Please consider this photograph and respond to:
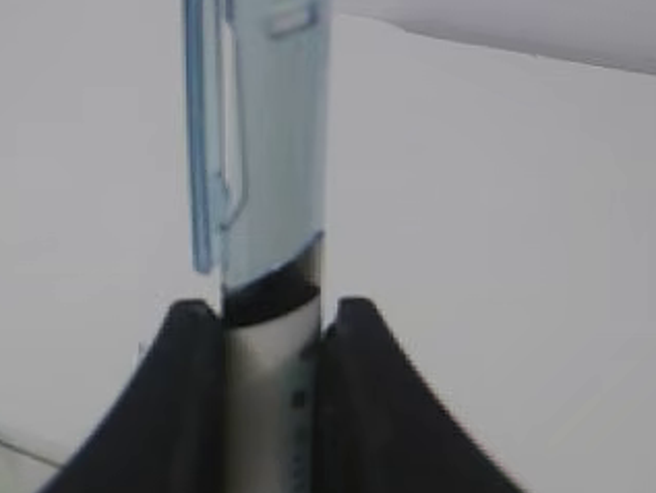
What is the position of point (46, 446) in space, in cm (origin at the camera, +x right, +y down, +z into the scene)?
(-10.4, 7.3, 38.3)

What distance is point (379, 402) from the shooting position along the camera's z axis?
9.4 cm

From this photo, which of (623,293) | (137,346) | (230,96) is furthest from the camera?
(623,293)

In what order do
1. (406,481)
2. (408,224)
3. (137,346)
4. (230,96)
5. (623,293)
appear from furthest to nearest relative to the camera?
(408,224) > (623,293) > (137,346) > (230,96) > (406,481)

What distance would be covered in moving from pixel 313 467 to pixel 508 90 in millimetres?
663

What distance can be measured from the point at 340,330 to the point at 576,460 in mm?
313

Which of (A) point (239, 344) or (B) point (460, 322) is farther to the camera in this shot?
(B) point (460, 322)

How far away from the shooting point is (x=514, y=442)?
0.405m

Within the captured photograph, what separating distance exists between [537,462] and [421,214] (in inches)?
7.84

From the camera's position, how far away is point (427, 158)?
0.633 metres

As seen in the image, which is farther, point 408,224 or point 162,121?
point 162,121

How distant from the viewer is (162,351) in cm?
10.3

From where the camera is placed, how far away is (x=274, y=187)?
0.107 metres

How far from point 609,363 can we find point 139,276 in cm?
21.6

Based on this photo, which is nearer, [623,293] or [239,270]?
[239,270]

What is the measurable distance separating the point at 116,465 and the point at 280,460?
0.119 feet

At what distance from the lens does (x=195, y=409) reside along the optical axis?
0.093 m

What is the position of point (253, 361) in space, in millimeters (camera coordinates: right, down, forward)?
(-8, 12, 113)

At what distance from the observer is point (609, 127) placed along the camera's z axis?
70.1 centimetres

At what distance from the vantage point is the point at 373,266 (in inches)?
20.26

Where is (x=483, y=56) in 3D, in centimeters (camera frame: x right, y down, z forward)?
(12.6, -15.3, 81.8)

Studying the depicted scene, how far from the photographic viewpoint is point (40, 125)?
640 mm

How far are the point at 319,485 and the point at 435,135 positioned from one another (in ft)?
1.855
